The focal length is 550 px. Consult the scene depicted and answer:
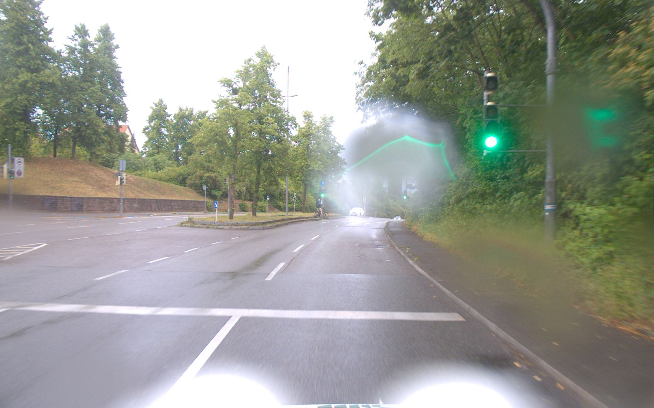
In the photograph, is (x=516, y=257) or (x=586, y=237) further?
(x=516, y=257)

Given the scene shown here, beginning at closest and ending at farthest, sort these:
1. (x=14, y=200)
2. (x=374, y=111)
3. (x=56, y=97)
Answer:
1. (x=374, y=111)
2. (x=14, y=200)
3. (x=56, y=97)

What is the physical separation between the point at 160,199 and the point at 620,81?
51187 mm

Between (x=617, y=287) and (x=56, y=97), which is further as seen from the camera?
(x=56, y=97)

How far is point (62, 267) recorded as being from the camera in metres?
11.8

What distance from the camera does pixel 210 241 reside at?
20.4 meters

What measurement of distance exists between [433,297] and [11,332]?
19.8ft

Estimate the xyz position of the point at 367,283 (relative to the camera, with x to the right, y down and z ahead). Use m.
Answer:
(0.68, 1.52, 10.55)

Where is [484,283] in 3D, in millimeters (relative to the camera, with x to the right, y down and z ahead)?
(2727, 1406, 9827)

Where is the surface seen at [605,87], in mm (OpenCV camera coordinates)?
(3943, -1559, 7932)

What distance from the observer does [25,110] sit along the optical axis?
157 ft

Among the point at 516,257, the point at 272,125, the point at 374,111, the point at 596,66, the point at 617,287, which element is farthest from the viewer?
the point at 272,125

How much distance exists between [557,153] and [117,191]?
4625 cm

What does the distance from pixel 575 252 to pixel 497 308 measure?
2771 millimetres

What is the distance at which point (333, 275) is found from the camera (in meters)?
11.6

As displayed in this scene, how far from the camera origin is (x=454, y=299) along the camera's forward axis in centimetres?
882

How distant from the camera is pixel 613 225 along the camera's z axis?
26.1 feet

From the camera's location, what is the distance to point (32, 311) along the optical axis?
7.37m

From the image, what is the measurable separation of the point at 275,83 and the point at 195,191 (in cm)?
3371

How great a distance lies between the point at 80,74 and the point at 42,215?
65.6 ft

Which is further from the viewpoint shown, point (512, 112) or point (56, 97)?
point (56, 97)

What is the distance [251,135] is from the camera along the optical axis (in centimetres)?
3438

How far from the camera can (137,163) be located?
72.3 m
